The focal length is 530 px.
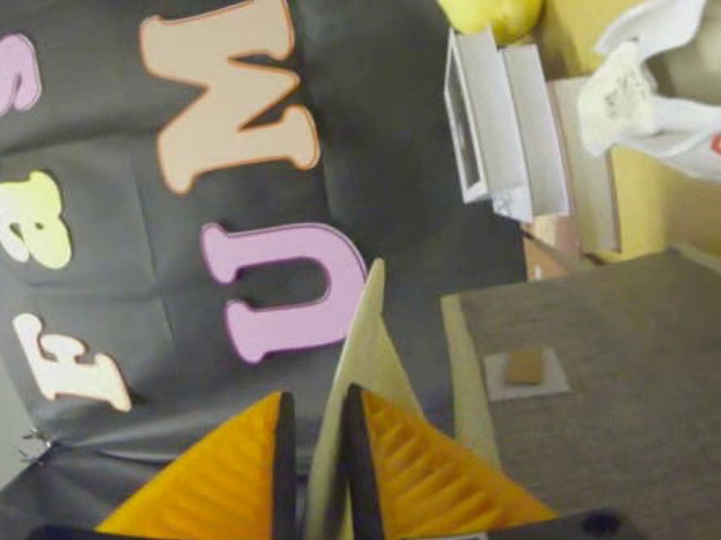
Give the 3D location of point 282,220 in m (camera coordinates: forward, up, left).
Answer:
(0.980, 0.105, 0.145)

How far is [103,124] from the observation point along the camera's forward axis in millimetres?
929

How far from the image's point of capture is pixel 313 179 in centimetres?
95.1

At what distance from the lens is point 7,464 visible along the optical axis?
1282 millimetres

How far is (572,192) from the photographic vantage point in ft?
1.48

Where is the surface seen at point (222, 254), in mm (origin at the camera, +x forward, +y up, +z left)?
(1010, 30, 267)

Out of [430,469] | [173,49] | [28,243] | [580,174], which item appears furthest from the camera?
[28,243]

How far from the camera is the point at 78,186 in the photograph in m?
0.98

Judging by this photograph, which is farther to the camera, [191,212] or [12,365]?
[12,365]

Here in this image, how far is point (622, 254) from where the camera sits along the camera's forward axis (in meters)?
0.45

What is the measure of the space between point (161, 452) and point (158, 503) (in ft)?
4.19

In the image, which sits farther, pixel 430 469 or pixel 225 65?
pixel 225 65

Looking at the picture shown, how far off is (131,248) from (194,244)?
14.4cm

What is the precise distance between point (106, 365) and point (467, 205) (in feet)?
2.93

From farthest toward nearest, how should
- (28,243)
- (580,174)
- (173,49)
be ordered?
(28,243) → (173,49) → (580,174)

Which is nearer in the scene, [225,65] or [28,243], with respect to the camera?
[225,65]

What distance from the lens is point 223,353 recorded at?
1088mm

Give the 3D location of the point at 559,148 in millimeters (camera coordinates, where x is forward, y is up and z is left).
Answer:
(450, 120, -183)

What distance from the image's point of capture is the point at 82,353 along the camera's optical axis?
1126 millimetres

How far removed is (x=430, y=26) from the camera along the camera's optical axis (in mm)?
840

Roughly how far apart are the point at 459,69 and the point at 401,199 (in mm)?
480

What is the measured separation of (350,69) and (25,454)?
4.729 ft

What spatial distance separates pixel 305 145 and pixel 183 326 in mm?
501
